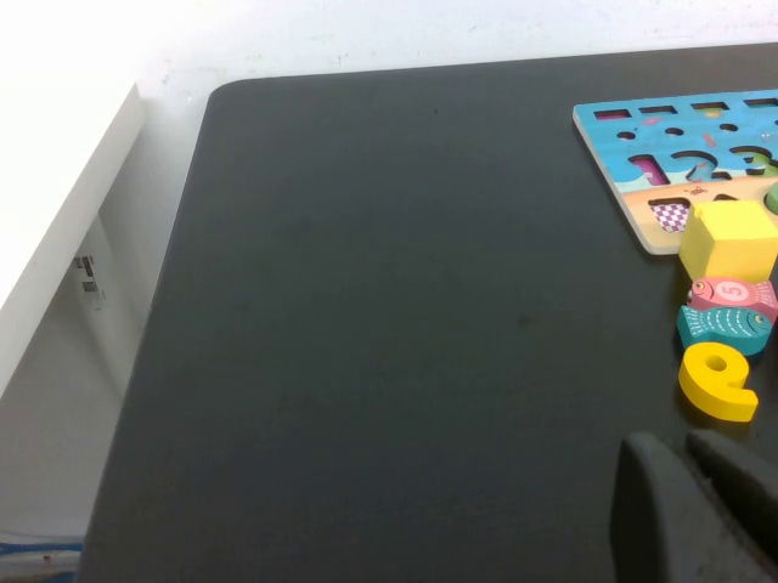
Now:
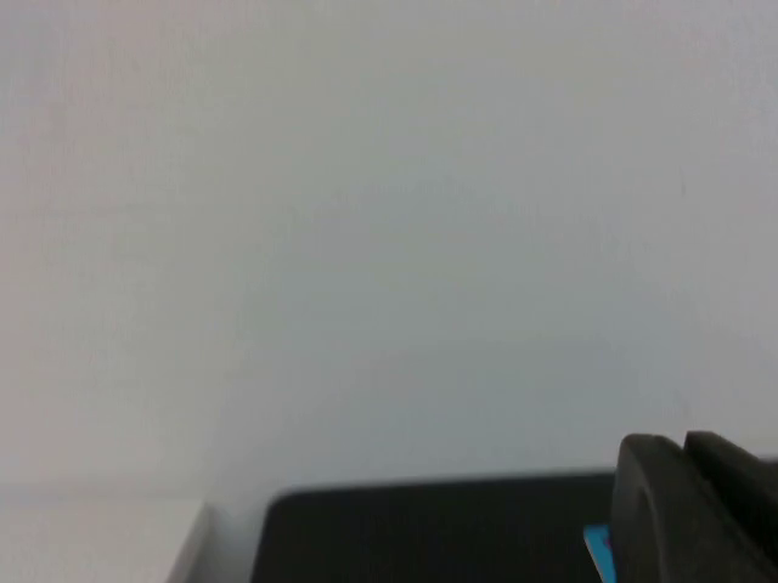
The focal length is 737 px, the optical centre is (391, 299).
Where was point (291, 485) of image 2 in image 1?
[237, 71]
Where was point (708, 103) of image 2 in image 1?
out of view
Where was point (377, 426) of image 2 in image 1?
out of view
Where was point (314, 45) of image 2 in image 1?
out of view
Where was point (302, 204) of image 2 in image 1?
out of view
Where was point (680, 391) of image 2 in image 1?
out of view
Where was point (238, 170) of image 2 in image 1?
out of view
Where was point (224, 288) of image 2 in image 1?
out of view
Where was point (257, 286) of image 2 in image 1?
out of view
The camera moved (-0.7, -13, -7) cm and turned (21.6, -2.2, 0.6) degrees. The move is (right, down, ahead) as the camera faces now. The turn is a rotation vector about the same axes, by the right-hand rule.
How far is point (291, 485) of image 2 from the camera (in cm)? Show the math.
In image 1: (237, 71)
Lens distortion: small
Corrected for the turn = (237, 71) rotated by (-21.6, 2.2, -0.6) degrees = (272, 358)
Parallax in y = 358 - 485 = -127 px
Pixels from centre = 358 - 299 = 59 px
Depth = (focal length * move down - pixels from centre * move ahead) / parallax = (737 * (-13) - 59 * (-7)) / (-127) = (-9581 - (-413)) / (-127) = -9168 / (-127) = 72.2 cm
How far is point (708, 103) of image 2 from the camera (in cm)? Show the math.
In image 1: out of view, so can't triangulate
Depth: about 62.8 cm
